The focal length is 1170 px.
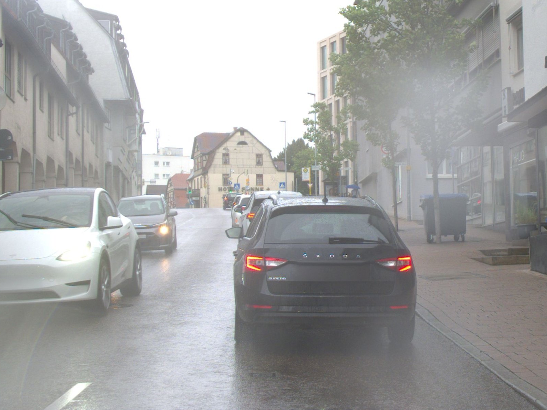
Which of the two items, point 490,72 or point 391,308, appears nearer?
point 391,308

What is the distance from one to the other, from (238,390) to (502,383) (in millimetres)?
2120

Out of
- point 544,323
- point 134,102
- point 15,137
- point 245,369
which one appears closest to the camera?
point 245,369

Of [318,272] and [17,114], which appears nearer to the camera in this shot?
[318,272]

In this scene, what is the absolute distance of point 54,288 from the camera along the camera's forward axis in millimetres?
13999

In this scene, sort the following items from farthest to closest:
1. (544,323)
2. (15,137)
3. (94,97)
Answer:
(94,97), (15,137), (544,323)

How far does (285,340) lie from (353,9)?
2271 cm

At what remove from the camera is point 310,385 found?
10.0 m

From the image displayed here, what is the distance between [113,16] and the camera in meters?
76.8

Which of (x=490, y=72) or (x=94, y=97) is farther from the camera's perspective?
(x=94, y=97)

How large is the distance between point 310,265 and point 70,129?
145ft

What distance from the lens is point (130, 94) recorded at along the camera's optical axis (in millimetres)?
74215

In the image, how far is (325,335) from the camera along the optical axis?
1052cm

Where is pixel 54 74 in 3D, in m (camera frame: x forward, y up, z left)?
(48.19, 5.30, 8.98)

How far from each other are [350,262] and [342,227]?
326mm

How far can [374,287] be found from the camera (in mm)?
10423

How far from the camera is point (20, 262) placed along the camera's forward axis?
14.0 meters

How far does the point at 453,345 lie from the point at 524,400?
2313 millimetres

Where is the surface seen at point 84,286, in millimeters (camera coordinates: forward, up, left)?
(14095, -973, 2268)

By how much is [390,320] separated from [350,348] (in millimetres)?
434

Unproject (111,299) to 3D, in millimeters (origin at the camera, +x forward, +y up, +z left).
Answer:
(14313, -1139, 1978)

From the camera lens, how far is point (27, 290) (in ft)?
45.9

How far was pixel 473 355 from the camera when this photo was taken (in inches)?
409
